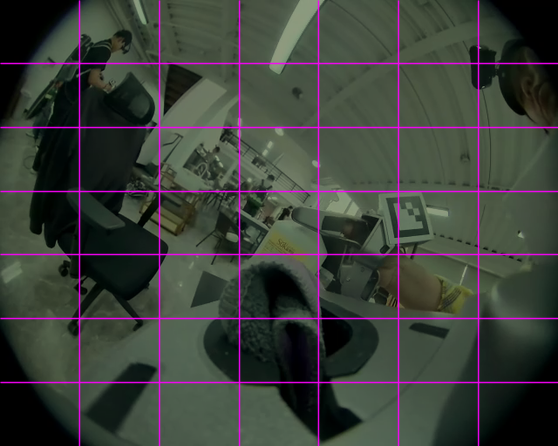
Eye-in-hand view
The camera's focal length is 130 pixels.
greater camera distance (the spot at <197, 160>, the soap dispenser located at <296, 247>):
The spot at <197, 160>
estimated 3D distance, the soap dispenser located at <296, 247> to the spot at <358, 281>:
0.10 metres
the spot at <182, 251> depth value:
1.44 metres
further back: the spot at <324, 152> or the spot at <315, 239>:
The spot at <324, 152>
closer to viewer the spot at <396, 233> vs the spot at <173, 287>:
The spot at <396, 233>
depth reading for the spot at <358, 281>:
0.16 metres
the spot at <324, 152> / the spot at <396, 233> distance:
3.21 metres
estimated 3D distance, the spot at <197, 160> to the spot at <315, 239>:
3.78 metres
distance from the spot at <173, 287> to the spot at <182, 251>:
0.65 metres
